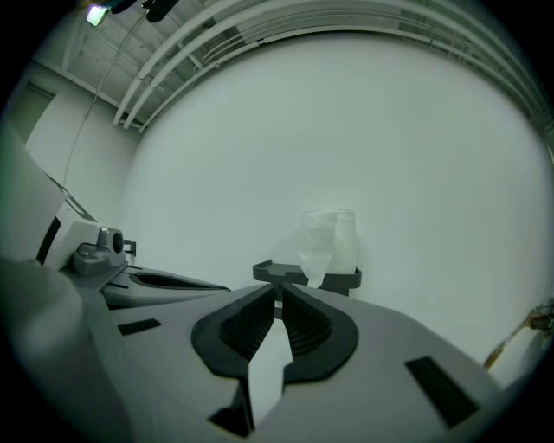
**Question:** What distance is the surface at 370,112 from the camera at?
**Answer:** 26.0 cm.

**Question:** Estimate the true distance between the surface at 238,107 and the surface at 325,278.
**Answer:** 65.1 cm.

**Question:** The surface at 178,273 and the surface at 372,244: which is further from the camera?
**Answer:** The surface at 178,273.

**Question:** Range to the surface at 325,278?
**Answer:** 16.3 cm.

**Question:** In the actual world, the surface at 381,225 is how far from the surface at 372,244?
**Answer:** 4.3 cm.

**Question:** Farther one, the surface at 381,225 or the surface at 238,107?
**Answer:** The surface at 238,107.

